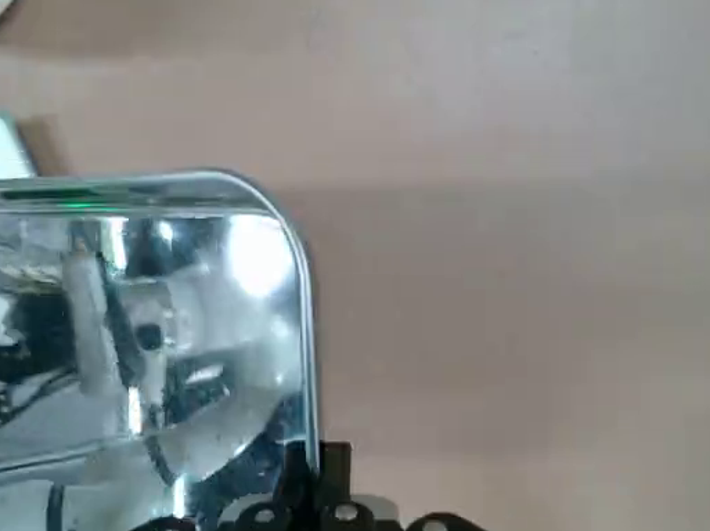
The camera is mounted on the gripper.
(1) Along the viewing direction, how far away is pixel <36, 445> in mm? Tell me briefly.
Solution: That's 195 millimeters.
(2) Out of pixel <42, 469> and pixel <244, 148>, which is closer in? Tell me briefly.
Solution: Pixel <42, 469>.
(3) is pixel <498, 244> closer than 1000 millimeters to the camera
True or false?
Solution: True.
